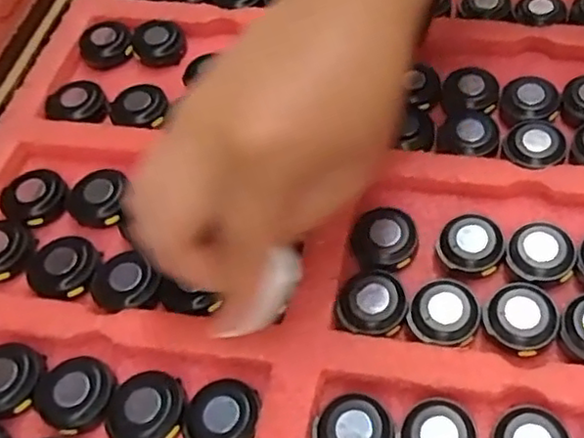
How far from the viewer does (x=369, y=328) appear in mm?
270

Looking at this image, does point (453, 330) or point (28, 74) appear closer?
point (453, 330)

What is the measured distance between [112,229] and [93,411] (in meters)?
0.090

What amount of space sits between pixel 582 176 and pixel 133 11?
27.8 centimetres

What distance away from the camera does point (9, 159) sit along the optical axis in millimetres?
349

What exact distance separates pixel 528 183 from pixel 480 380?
99mm

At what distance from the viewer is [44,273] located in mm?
307

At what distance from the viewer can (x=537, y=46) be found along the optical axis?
1.118 feet

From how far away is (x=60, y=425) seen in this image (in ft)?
0.892

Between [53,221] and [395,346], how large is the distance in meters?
0.182

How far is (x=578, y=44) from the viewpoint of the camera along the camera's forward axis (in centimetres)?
33.5

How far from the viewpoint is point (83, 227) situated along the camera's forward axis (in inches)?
13.00

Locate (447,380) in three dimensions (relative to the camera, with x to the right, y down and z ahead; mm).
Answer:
(63, 64, 251)

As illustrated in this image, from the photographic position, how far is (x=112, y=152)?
343mm

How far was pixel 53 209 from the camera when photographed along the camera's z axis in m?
0.334

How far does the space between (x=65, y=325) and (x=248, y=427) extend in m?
0.095

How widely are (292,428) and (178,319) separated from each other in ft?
0.230

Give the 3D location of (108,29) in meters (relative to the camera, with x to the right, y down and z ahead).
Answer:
(-0.104, -0.111, 0.384)

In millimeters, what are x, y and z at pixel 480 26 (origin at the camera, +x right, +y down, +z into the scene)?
(108, -109, 348)
